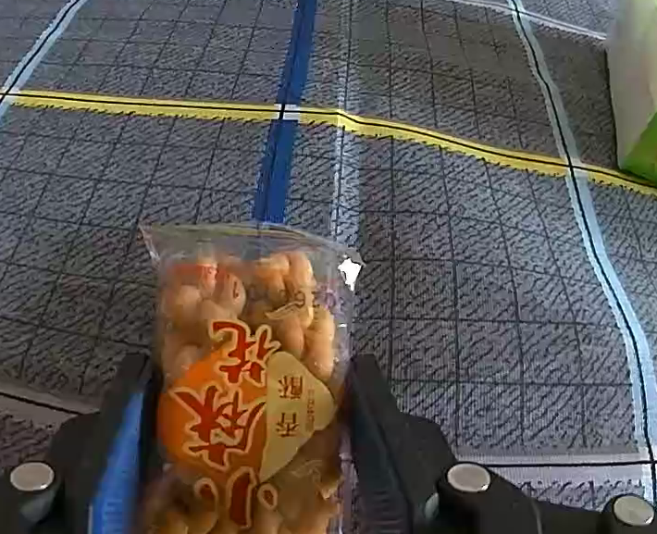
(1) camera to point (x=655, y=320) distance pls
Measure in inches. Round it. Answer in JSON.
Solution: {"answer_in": 6}
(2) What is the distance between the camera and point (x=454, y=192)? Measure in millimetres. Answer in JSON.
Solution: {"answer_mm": 171}
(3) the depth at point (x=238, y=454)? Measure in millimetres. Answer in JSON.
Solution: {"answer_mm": 96}
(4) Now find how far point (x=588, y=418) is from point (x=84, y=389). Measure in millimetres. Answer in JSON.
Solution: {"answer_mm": 122}
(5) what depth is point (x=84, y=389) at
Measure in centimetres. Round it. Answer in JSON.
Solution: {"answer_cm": 12}
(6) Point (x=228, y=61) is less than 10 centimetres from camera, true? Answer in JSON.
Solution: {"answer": false}
